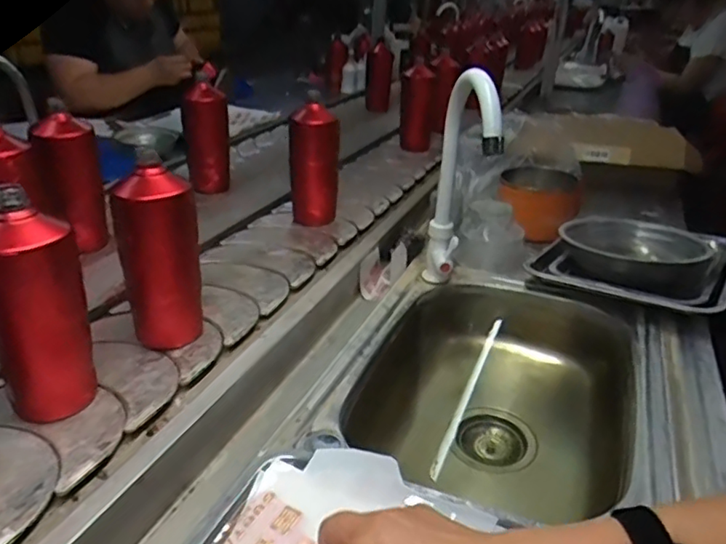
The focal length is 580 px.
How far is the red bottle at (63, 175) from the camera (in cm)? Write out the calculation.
Endpoints: (52, 98), (101, 248)
Actual size ~ 22.5 cm
Size in the image = sqrt((101 - 52)**2 + (248 - 98)**2) = 158 px
Distance from the camera = focal length * actual size / size in the image = 580 * 22.5 / 158 = 82.6 cm
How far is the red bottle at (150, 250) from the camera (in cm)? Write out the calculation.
Endpoints: (144, 149), (174, 349)
Actual size ~ 22.1 cm
Size in the image = sqrt((174 - 144)**2 + (349 - 149)**2) = 202 px
Distance from the camera = focal length * actual size / size in the image = 580 * 22.1 / 202 = 63.5 cm
